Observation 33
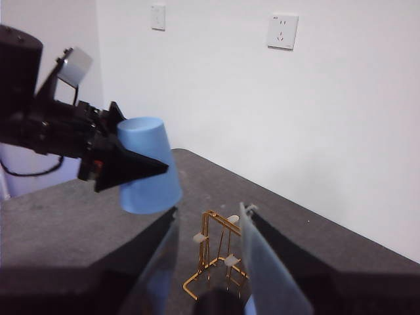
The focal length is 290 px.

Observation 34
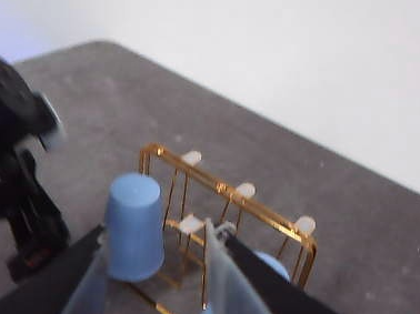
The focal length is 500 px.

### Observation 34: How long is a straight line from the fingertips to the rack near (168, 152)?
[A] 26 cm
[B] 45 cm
[B] 45 cm

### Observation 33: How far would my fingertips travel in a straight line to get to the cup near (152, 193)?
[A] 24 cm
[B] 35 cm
[A] 24 cm

